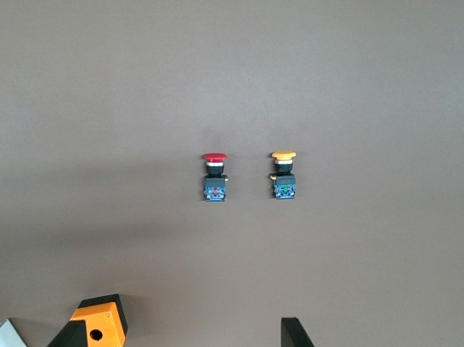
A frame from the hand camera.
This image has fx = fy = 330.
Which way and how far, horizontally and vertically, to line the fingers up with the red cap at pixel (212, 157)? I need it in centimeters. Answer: right: 2.6 centimeters / up: 9.3 centimeters
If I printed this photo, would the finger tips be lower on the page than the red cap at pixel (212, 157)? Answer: yes
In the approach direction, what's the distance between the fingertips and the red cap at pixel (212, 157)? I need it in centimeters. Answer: 38.4 centimeters
